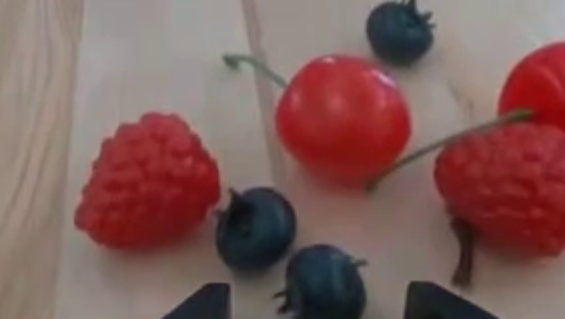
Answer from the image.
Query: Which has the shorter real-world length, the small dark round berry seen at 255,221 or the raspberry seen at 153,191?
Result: small dark round berry
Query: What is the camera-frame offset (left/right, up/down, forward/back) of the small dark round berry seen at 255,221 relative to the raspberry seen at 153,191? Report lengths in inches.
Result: right by 0.7, down by 0.2 and forward by 0.0
